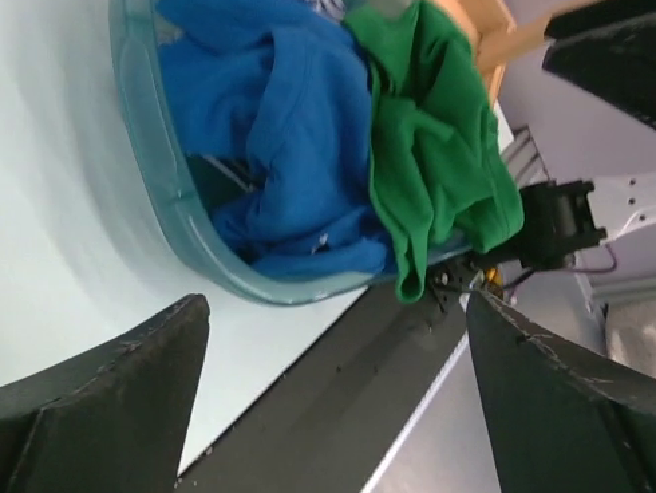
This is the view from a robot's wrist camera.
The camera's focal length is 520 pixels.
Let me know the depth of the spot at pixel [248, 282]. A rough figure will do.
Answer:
29 centimetres.
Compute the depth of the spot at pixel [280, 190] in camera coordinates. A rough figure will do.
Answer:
32 centimetres.
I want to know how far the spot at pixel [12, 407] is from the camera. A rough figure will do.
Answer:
7 centimetres.
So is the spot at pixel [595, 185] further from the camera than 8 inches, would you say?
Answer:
Yes.
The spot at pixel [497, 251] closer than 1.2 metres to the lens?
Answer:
Yes.
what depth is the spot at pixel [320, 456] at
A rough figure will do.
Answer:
41 centimetres.
